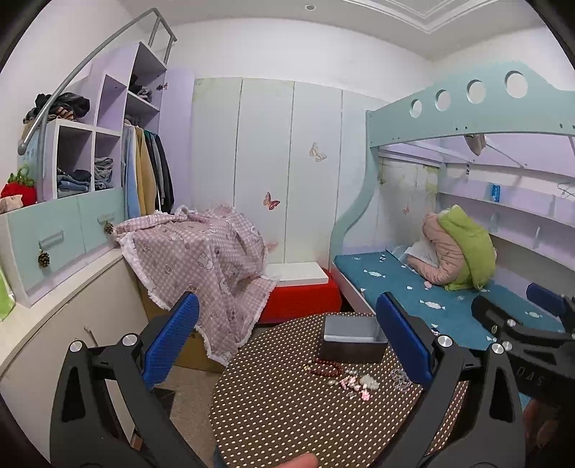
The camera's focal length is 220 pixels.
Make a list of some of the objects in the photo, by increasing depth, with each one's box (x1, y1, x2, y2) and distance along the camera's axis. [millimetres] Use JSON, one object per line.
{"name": "red beaded bracelet", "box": [307, 359, 343, 378], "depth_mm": 397}
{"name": "dark brown box", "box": [319, 315, 388, 364], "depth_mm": 497}
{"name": "pink checkered cloth", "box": [114, 206, 275, 366], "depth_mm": 962}
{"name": "pink pillow", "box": [407, 213, 465, 285], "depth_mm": 1172}
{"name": "red storage box", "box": [258, 270, 342, 324], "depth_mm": 1462}
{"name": "white flat box", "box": [263, 262, 328, 287], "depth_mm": 1604}

